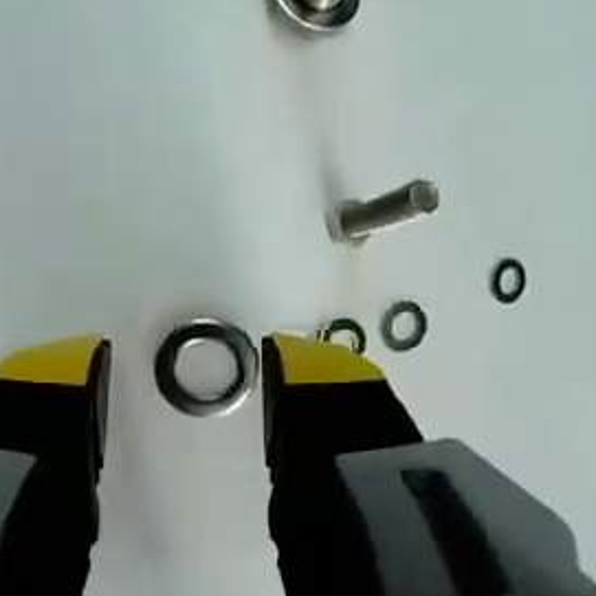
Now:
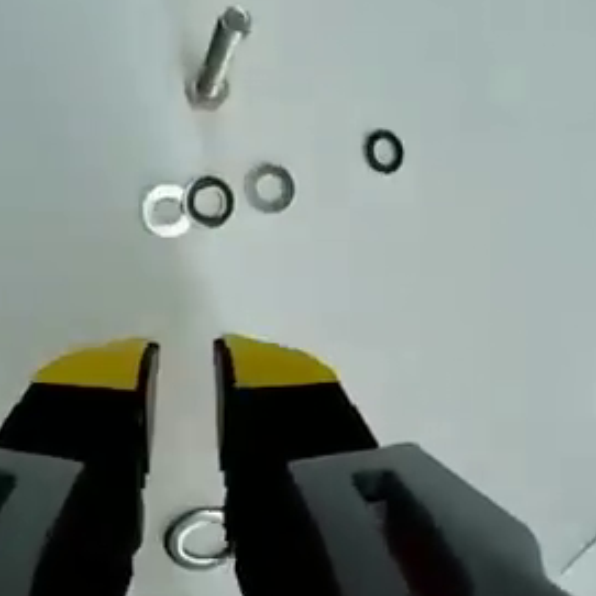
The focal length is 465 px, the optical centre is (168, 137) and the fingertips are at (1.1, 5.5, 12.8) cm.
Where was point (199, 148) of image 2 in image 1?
[336, 281]
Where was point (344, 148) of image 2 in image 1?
[472, 280]
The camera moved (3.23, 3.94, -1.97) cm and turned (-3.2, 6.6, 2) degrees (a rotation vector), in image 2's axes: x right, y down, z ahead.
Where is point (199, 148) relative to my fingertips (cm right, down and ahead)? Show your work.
In image 1: (336, 281)
Lens distortion: too large to triangulate
Depth ~ 18.6 cm
Right of the camera = (x - centre x) * depth / focal length = (199 - 168) * 18.6 / 465 = 1.2 cm
Down from the camera = (y - centre y) * depth / focal length = (148 - 137) * 18.6 / 465 = 0.4 cm
From the fingertips = (right, down, depth) - fingertips = (1.2, 0.4, 18.6) - (1.1, 5.5, 12.8) = (0.1, -5.1, 5.8) cm
Would the fingertips close on that exact spot? no
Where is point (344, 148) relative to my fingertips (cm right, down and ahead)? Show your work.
In image 1: (472, 280)
Lens distortion: too large to triangulate
Depth ~ 19.1 cm
Right of the camera ~ 7.6 cm
Down from the camera ~ 0.5 cm
From the fingertips = (right, down, depth) - fingertips = (7.6, 0.5, 19.1) - (1.1, 5.5, 12.8) = (6.5, -5.0, 6.3) cm
Would the fingertips close on that exact spot? no
